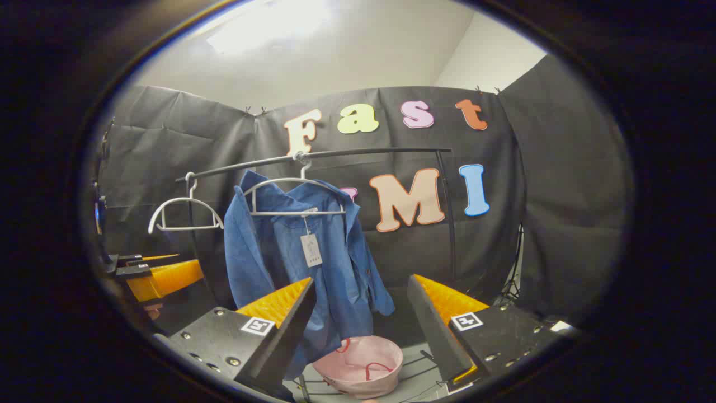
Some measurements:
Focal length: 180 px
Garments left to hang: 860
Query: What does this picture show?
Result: It shows a gripper's view of a blue garment hanging on a clothes rail in front of a black backdrop with colourful letters.
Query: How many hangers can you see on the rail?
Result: There are two hangers.
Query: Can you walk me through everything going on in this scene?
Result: A blue garment with a tag hangs from a clothes rail, next to an empty light-coloured hanger, with a pink container below. Two gripper jaws with yellow-orange inner parts and black-and-white markers reach in from the bottom, and part of another similar device shows at the left. Black fabric covers the walls behind, decorated with colourful cut-out letters.
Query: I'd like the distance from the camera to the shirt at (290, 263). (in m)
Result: 0.390 m.
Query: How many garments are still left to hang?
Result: 860 garments
